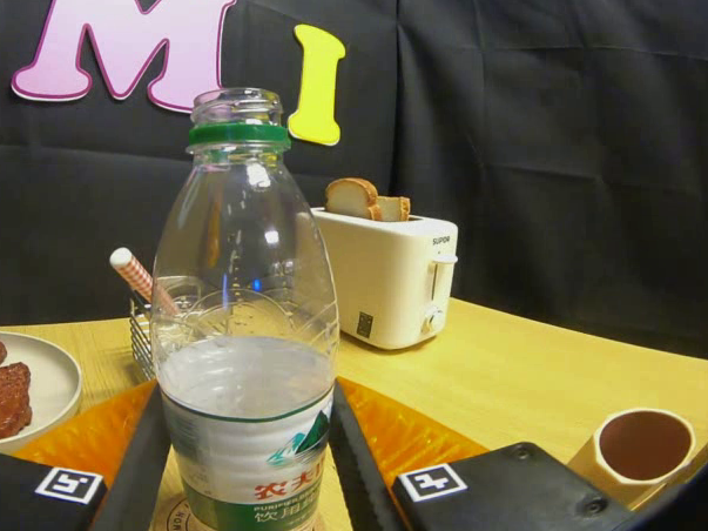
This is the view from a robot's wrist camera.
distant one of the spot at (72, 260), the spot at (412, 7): spot at (412, 7)
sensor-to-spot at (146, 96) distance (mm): 417
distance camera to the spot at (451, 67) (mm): 915
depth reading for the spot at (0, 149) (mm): 280
